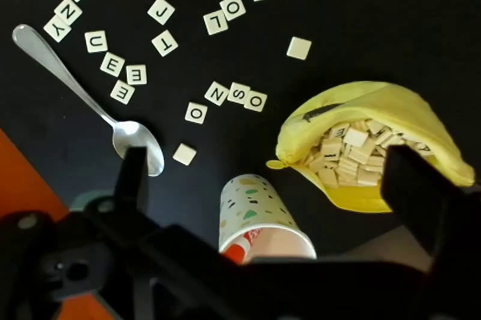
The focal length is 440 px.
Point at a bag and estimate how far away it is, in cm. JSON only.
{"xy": [389, 108], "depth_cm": 39.8}
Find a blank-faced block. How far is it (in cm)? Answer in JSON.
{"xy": [185, 154], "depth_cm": 46.1}
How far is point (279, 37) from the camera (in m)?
0.421
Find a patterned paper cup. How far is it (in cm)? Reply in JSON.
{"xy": [254, 210], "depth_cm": 39.8}
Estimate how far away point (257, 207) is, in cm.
40.2
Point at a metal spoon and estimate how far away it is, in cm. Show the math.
Location: (63, 71)
Edges: (12, 35), (163, 168)
Size in the image = √((163 − 12)² + (168 − 35)²) = 201 px
True size ≈ 19.5 cm
Distance from the camera = focal length × true size / size in the image = 440 × 19.5 / 201 = 42.7 cm
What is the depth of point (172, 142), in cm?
45.8
